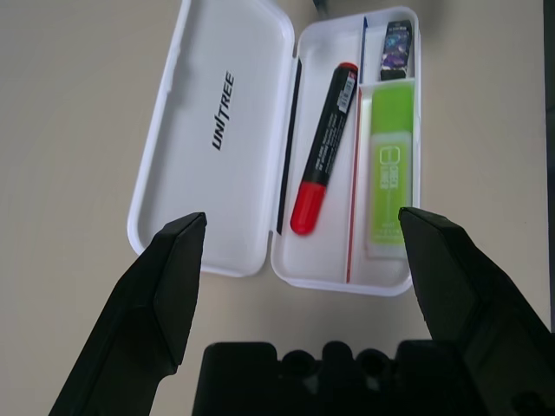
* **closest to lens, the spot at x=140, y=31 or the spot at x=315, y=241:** spot at x=315, y=241
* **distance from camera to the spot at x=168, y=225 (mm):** 108
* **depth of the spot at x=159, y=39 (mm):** 341
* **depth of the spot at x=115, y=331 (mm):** 71
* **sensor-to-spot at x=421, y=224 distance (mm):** 104
